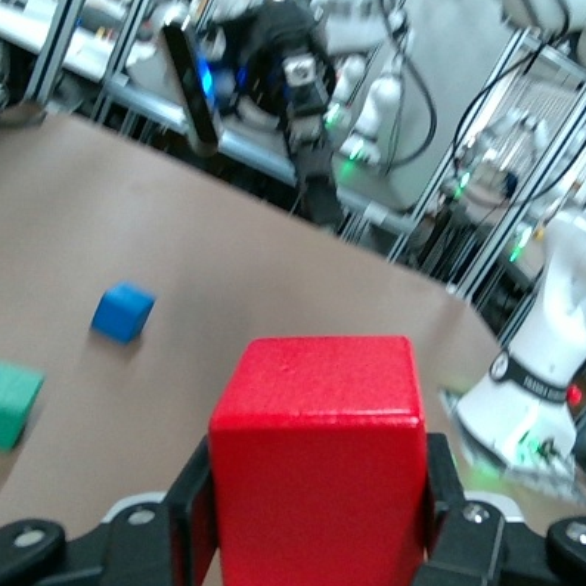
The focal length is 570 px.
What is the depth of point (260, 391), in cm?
14.4
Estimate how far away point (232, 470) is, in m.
0.131
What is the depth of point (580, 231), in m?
0.857
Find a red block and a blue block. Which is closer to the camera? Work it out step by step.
Red block: at (316, 424), depth ≈ 13.0 cm
Blue block: at (126, 306), depth ≈ 69.4 cm
Depths: 13.0 < 69.4
Closer to the camera: red block
